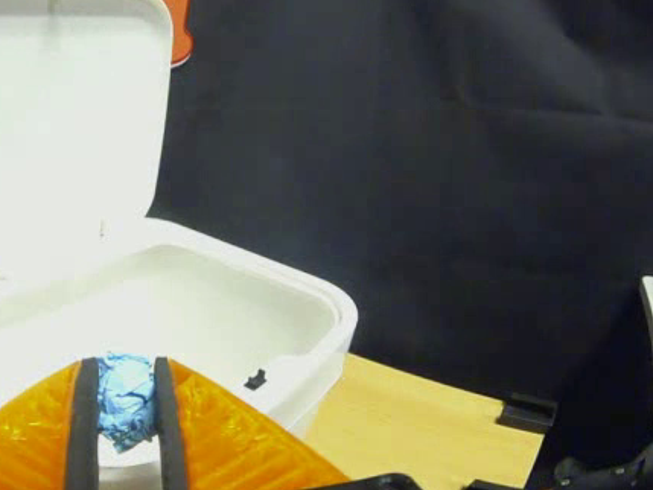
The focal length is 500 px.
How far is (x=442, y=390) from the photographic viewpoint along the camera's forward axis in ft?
2.122

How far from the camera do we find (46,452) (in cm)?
8.7

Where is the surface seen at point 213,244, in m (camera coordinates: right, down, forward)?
(-0.078, 0.000, 0.334)

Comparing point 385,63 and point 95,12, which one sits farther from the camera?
point 385,63

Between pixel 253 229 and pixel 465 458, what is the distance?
0.568 meters

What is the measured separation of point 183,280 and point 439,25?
0.680 meters

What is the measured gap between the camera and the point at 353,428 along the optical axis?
1.826ft

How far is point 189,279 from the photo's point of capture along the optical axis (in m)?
0.339

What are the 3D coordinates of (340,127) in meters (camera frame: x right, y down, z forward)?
(0.030, -0.225, 0.828)

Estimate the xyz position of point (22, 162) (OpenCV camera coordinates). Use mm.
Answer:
(-178, -53, 243)

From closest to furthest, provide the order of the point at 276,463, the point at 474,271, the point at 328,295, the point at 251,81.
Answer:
1. the point at 276,463
2. the point at 328,295
3. the point at 251,81
4. the point at 474,271

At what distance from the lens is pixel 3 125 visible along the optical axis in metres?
0.220

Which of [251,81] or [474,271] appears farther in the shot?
[474,271]

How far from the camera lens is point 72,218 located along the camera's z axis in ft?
0.981

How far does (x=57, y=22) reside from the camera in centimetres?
21.7

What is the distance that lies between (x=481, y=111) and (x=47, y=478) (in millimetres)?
841

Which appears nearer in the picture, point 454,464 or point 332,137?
point 454,464

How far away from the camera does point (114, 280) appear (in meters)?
0.318

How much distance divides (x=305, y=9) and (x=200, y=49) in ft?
0.709

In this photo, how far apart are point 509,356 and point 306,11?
2.919ft

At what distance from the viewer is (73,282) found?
28.3cm

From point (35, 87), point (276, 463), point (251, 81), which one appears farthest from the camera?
point (251, 81)
